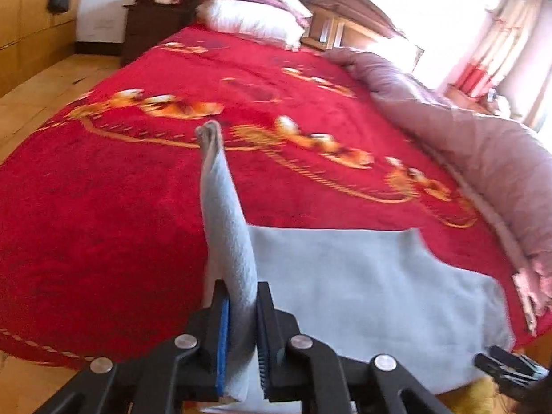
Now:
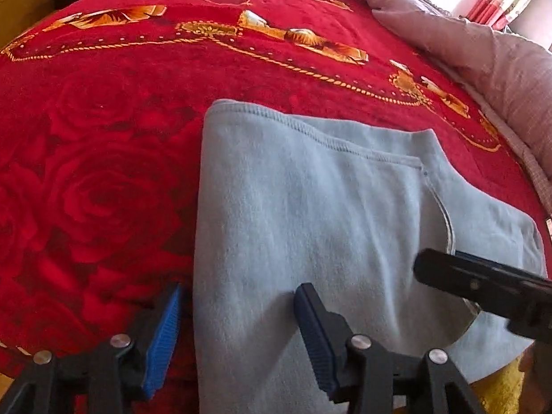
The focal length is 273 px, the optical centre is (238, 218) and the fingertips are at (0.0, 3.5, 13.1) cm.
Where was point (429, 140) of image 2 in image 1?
[414, 236]
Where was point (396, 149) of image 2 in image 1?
[389, 244]
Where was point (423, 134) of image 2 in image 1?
[409, 232]
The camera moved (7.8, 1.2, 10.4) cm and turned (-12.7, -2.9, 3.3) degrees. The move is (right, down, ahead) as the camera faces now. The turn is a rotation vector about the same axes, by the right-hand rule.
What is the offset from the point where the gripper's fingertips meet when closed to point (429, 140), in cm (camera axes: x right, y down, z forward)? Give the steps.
In image 1: (414, 236)
Lens distortion: too large to triangulate
Depth: about 19.0 cm
Right of the camera: about 16.8 cm
Down from the camera: about -6.9 cm
Offset = (right, down, depth) - fingertips = (16.8, -6.9, 19.0) - (0.0, 3.5, 13.1) = (16.8, -10.4, 5.9) cm
Is that point where the fingertips would close? no
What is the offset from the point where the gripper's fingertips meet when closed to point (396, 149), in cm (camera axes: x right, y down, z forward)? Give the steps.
In image 1: (389, 244)
Lens distortion: too large to triangulate
Depth: about 18.2 cm
Right of the camera: about 12.3 cm
Down from the camera: about -5.3 cm
Offset = (right, down, depth) - fingertips = (12.3, -5.3, 18.2) - (0.0, 3.5, 13.1) = (12.3, -8.8, 5.1) cm
Is that point where the fingertips would close? no
